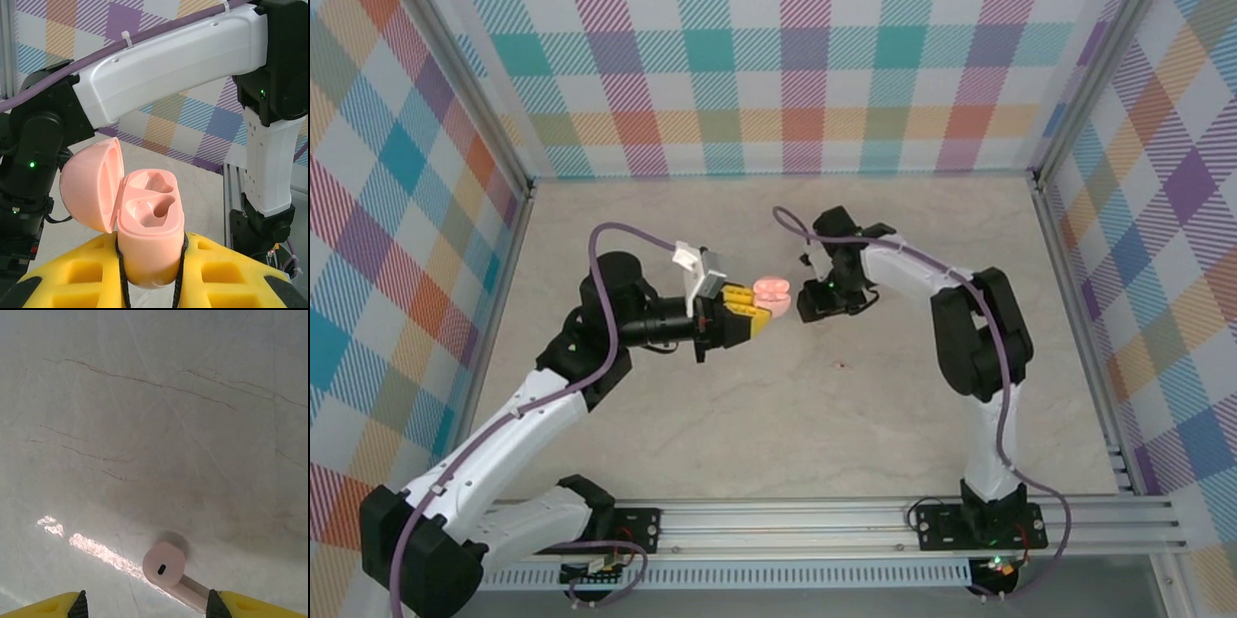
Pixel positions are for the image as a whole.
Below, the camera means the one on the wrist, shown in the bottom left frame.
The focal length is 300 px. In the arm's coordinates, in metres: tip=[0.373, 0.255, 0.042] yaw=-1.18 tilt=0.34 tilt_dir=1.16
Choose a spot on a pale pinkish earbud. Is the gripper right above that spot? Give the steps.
Pale pinkish earbud: at (166, 570)
Spot straight below the gripper: (158, 579)
Error right in the image ≈ 0.002 m
Error up in the image ≈ 0.003 m
Image right, in the arm's axes = (cos(yaw), sin(yaw)) = (cos(-1.18), sin(-1.18)) = (0.381, -0.925)
Image up, in the arm's axes = (-sin(yaw), cos(yaw)) = (0.925, 0.381)
Move = error right × image right + error up × image up = 0.002 × (0.381, -0.925) + 0.003 × (0.925, 0.381) = (0.004, -0.001) m
New position = tip + move = (0.373, 0.255) + (0.004, -0.001) = (0.377, 0.254) m
Distance to move = √(0.004² + (-0.001)²) = 0.004 m
Lined up (within 0.02 m)? 0.004 < 0.02, so yes
